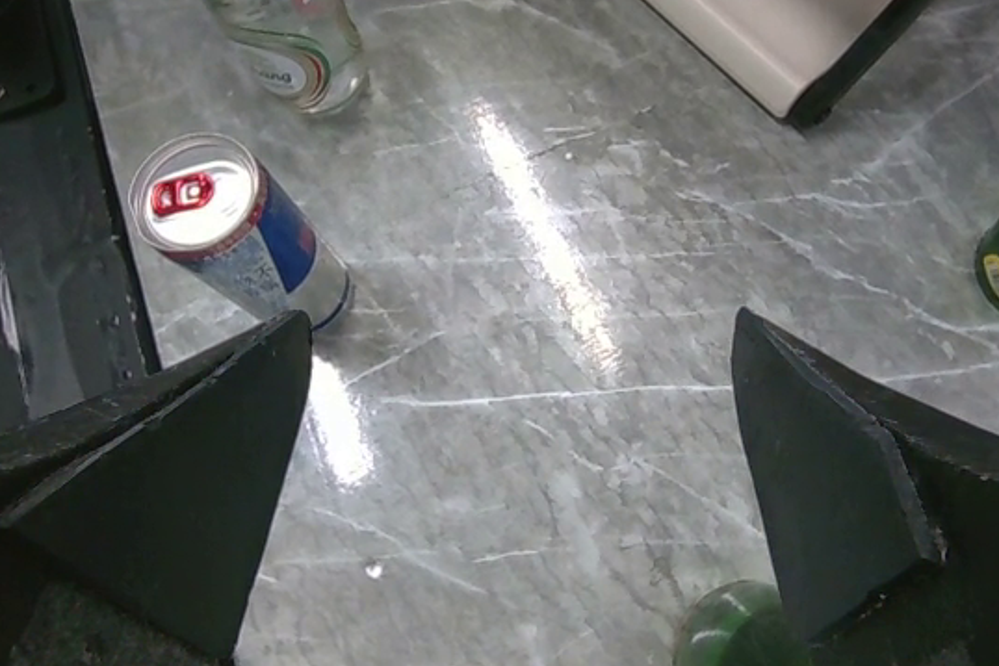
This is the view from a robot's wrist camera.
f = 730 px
Question: How wide is the blue-silver can at pixel (233,234), for grasping purposes?
[A] 0.9 inches
[B] 4.3 inches
[C] 2.0 inches
Answer: C

Question: Range to the green bottle at pixel (741,642)?
[A] 27.4 inches
[B] 16.6 inches
[C] 10.1 inches
[D] 6.1 inches
Answer: C

